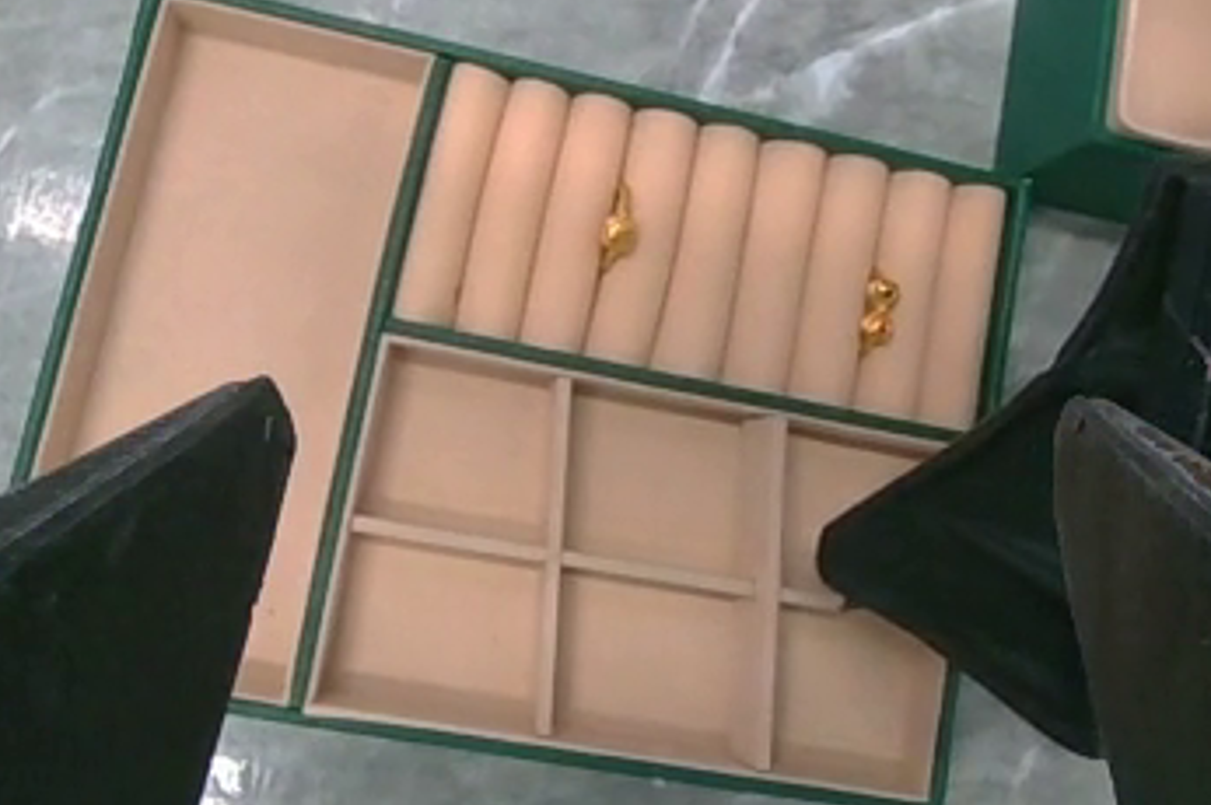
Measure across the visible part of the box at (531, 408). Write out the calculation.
True size ≈ 15.5 cm
Endpoints: (455, 741), (606, 82)
Size in pixels = √((606 − 455)² + (741 − 82)²) = 676 px
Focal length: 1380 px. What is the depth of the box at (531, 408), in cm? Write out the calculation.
Depth = focal length × true size ÷ size in pixels = 1380 × 15.5 ÷ 676 = 31.6 cm
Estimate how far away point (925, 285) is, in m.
0.34
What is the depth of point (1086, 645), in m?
0.14
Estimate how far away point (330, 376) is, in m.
0.32
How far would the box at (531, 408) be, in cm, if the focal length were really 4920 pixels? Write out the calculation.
Depth = focal length × true size ÷ size in pixels = 4920 × 15.5 ÷ 676 = 112.8 cm
